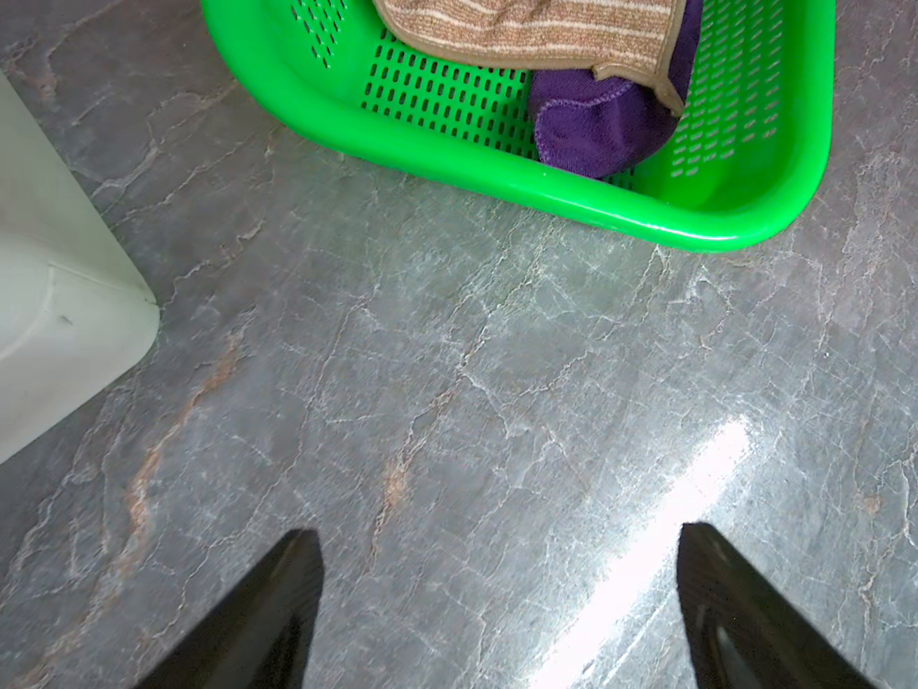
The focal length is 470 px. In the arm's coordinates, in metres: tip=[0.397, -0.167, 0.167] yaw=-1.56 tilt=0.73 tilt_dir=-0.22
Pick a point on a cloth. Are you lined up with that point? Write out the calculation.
Cloth: at (604, 124)
Where the gripper would land if it went straight down: (441, 461)
Offset right in the image ≈ 0.092 m
Offset up in the image ≈ 0.179 m
Image right, in the arm's axes = (cos(yaw), sin(yaw)) = (cos(-1.56), sin(-1.56)) = (0.011, -1.000)
Image up, in the arm's axes = (-sin(yaw), cos(yaw)) = (1.000, 0.011)
Move = offset right * image right + offset up * image up = 0.092 * (0.011, -1.000) + 0.179 * (1.000, 0.011) = (0.180, -0.090) m
New position = tip + move = (0.397, -0.167) + (0.180, -0.090) = (0.577, -0.257) m
Distance to move = sqrt(0.180^2 + (-0.090)^2) = 0.201 m
Lined up (within 0.02 m)? 0.201 >= 0.02, so no
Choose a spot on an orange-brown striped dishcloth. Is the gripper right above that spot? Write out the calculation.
Orange-brown striped dishcloth: at (487, 1)
Where the gripper would land if it went straight down: (441, 461)
Offset right in the image ≈ 0.020 m
Offset up in the image ≈ 0.247 m
Image right, in the arm's axes = (cos(yaw), sin(yaw)) = (cos(-1.56), sin(-1.56)) = (0.011, -1.000)
Image up, in the arm's axes = (-sin(yaw), cos(yaw)) = (1.000, 0.011)
Move = offset right * image right + offset up * image up = 0.020 * (0.011, -1.000) + 0.247 * (1.000, 0.011) = (0.247, -0.017) m
New position = tip + move = (0.397, -0.167) + (0.247, -0.017) = (0.644, -0.184) m
Distance to move = sqrt(0.247^2 + (-0.017)^2) = 0.248 m
Lined up (within 0.02 m)? 0.248 >= 0.02, so no
